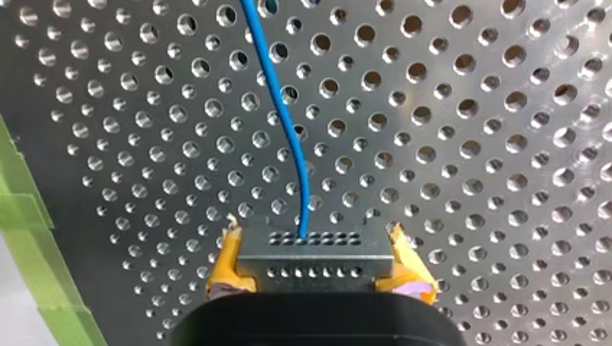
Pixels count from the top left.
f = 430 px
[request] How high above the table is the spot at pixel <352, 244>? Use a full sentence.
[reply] The spot at pixel <352, 244> is 0.105 metres above the table.
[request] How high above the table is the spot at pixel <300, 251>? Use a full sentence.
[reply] Relative to the table, the height of the spot at pixel <300, 251> is 0.110 metres.
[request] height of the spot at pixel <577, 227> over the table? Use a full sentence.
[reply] Relative to the table, the height of the spot at pixel <577, 227> is 0.000 metres.
